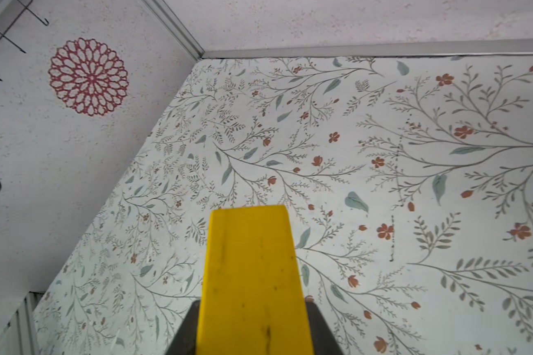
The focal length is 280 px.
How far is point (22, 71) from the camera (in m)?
0.58
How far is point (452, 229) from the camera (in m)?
0.26
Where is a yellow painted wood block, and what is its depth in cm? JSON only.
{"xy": [254, 344], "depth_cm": 7.0}
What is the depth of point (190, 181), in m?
0.53
